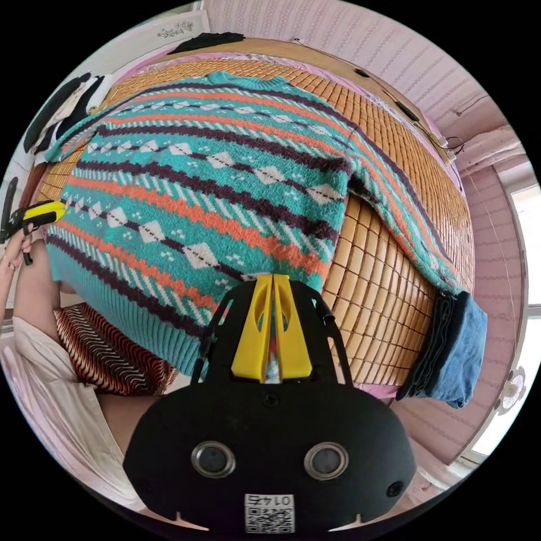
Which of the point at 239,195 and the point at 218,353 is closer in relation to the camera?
the point at 218,353

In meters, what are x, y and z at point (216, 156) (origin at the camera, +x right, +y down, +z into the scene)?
(-0.075, -0.163, 0.171)

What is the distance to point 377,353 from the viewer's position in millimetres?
218

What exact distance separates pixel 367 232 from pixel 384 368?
9.76 inches

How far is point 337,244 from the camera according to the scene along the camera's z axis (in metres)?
0.212

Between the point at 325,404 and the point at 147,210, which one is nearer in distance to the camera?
the point at 325,404

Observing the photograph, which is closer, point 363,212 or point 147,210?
point 147,210

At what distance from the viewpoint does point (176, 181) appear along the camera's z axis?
0.534 ft

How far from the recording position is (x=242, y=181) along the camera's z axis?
17.6 centimetres

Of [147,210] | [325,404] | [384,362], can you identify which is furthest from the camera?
[384,362]

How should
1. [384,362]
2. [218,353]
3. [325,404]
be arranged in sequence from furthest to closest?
[384,362], [218,353], [325,404]

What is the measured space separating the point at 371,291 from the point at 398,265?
8.4 centimetres

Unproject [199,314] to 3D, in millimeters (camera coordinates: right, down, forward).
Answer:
(-83, 43, 167)

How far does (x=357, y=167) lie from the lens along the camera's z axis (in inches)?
7.08

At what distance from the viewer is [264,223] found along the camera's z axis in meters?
0.178

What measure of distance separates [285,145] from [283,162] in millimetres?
38

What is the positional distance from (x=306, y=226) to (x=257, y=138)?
0.511ft

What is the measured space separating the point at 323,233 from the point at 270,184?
0.294 feet

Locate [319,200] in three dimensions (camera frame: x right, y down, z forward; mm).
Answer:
(59, -95, 179)

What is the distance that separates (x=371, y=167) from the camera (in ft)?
0.598

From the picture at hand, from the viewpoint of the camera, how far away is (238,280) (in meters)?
0.173

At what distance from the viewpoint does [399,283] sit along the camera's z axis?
0.748 feet

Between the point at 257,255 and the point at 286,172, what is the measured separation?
0.118 metres
